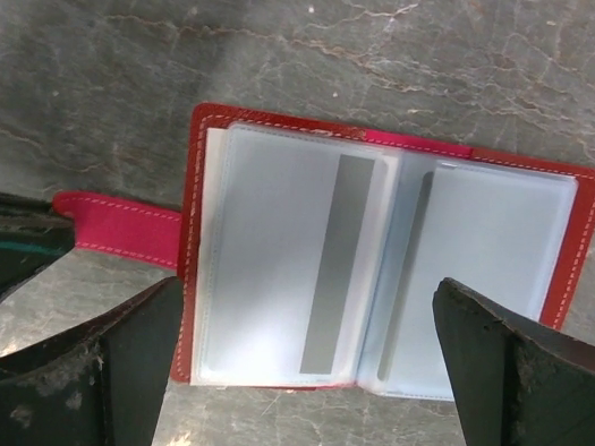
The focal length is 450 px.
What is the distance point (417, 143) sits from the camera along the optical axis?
0.534 feet

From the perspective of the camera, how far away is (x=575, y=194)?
16.7 cm

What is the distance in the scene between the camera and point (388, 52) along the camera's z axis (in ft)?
0.517

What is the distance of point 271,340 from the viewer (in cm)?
16.6

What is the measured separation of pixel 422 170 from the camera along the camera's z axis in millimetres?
156

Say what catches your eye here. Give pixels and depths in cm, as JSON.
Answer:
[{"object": "open card holder", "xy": [389, 156], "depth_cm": 15.5}]

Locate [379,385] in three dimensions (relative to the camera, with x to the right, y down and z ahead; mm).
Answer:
(33, 65, 175)

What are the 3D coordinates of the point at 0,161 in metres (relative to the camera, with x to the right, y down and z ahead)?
(-0.105, -0.022, 0.160)

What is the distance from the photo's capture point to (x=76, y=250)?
16.9 cm

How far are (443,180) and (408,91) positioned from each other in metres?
0.035

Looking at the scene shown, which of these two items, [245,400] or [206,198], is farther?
[245,400]

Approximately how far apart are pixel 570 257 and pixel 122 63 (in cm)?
18.5

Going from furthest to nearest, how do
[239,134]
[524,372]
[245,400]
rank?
[245,400]
[239,134]
[524,372]

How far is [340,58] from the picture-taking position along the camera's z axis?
0.157 meters

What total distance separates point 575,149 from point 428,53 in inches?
2.77

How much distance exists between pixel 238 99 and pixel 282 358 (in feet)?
0.319

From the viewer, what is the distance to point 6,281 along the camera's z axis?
132mm

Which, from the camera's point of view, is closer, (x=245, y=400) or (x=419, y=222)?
(x=419, y=222)
